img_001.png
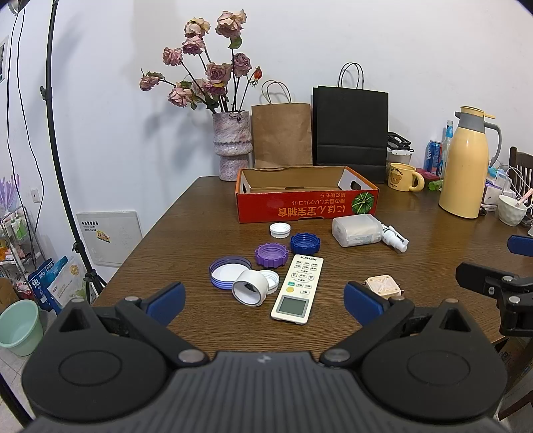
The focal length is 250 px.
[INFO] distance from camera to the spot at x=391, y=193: 0.706 m
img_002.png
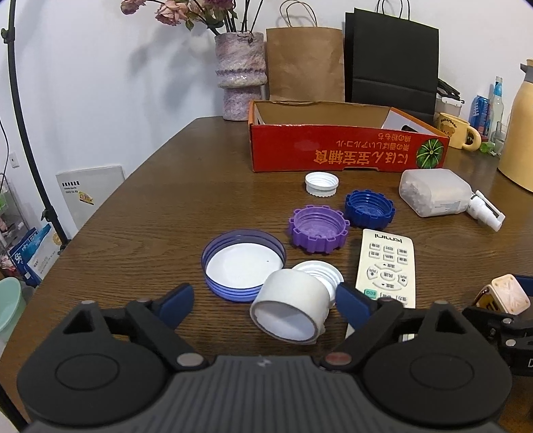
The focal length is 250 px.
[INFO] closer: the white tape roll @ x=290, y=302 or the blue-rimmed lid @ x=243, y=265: The white tape roll
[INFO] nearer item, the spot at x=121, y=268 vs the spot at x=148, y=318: The spot at x=148, y=318
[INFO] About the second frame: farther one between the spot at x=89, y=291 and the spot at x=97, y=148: The spot at x=97, y=148
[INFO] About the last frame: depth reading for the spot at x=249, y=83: 0.552 m
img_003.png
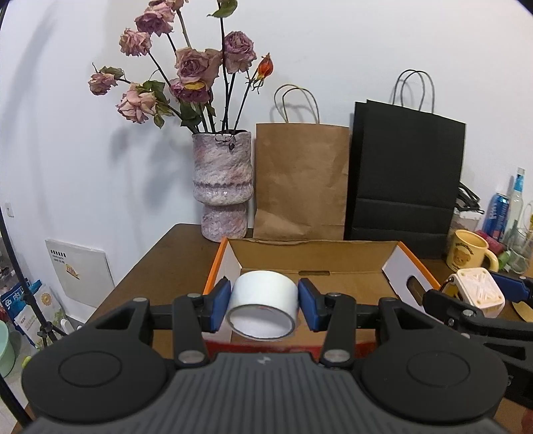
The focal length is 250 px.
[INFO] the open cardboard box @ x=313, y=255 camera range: 0.431 m
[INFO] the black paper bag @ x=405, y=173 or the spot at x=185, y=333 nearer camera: The spot at x=185, y=333
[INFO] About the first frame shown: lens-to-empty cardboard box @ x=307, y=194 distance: 0.517 m
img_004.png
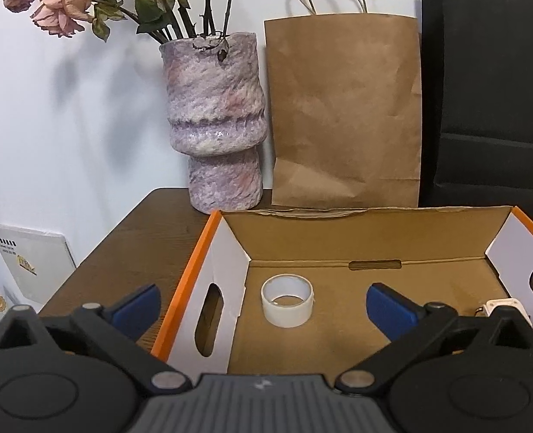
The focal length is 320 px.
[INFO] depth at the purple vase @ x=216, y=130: 0.367 m
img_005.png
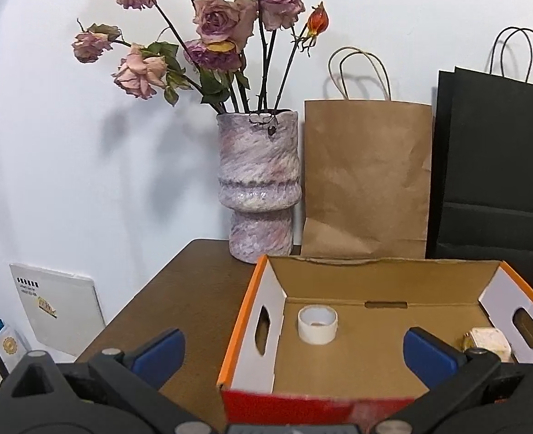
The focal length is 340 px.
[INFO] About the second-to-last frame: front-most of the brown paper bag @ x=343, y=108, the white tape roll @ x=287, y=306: The white tape roll
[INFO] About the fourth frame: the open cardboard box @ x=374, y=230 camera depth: 0.307 m
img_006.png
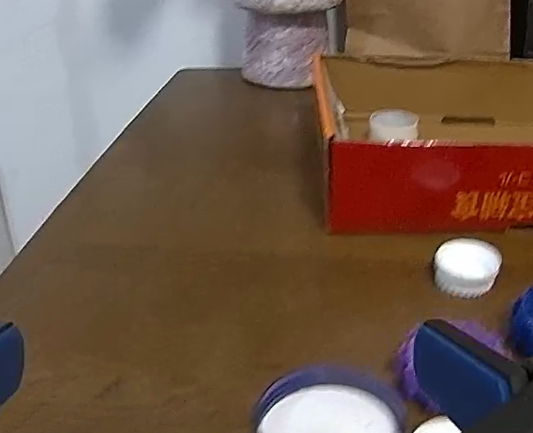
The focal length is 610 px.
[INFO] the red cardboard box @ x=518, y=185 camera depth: 0.393 m
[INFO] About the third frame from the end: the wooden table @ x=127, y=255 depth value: 0.369 m
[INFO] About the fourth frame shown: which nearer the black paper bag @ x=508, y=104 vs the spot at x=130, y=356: The spot at x=130, y=356
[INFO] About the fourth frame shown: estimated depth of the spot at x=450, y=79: 0.295 m
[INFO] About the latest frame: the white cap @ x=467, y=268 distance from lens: 0.351 m
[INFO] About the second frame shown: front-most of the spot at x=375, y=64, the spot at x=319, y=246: The spot at x=319, y=246
